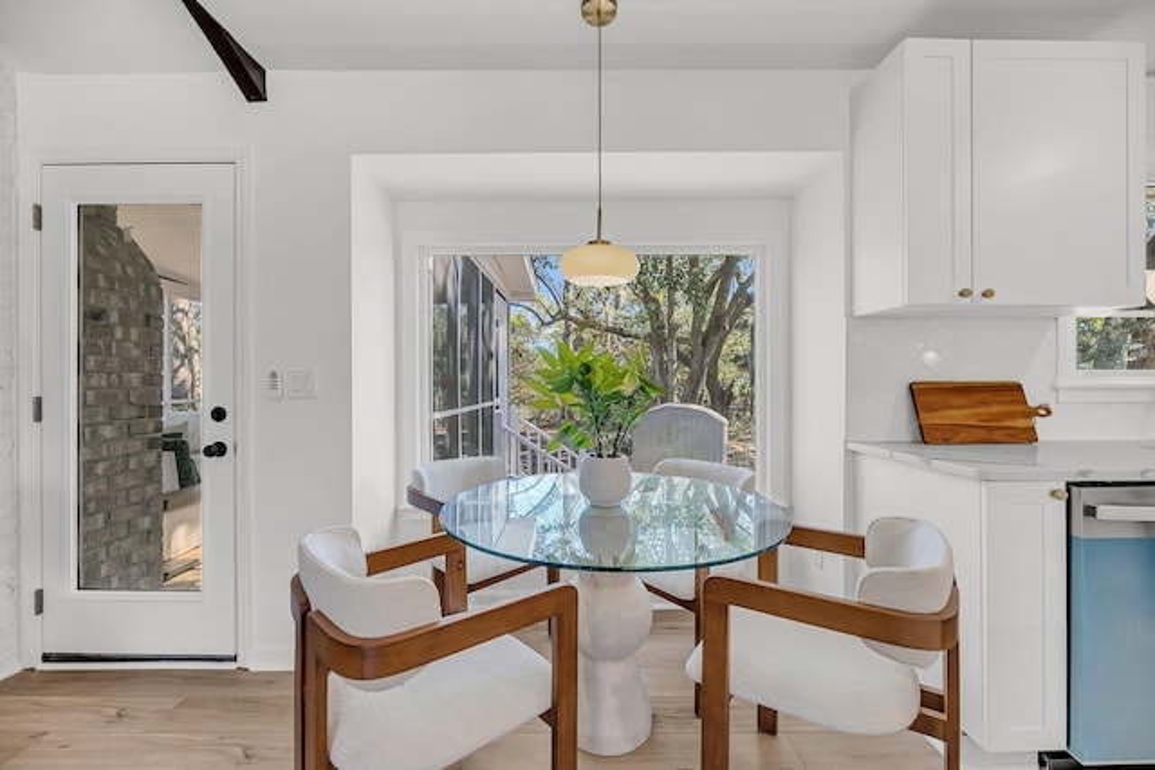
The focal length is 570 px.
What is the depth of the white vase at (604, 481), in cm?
176.9
